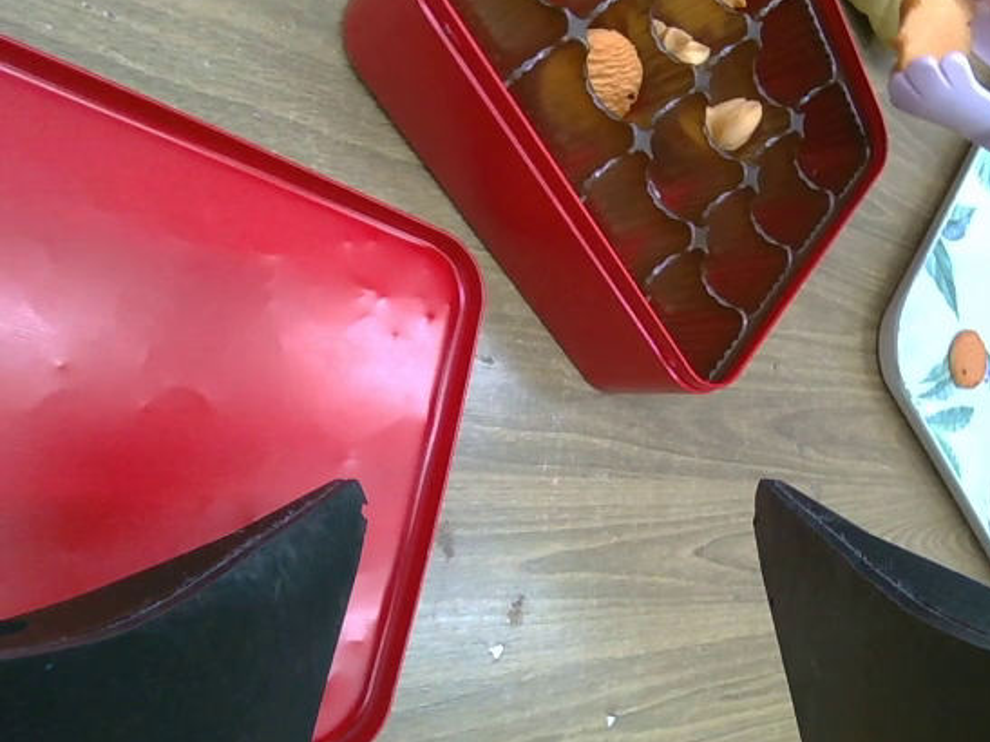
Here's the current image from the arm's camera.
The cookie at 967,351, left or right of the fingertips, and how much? 27.3 centimetres to the right.
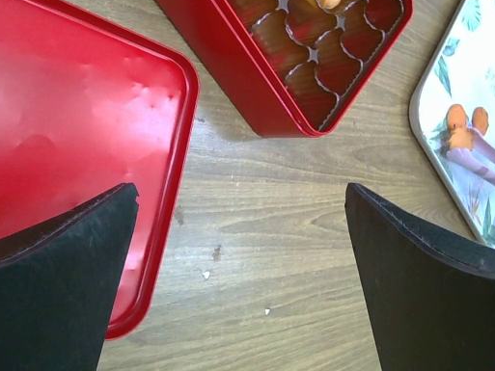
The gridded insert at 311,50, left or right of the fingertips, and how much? 4.7 centimetres to the right.
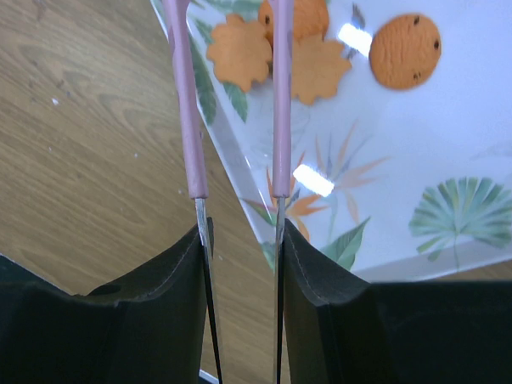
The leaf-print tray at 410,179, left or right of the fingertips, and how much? 11.3 centimetres to the right.
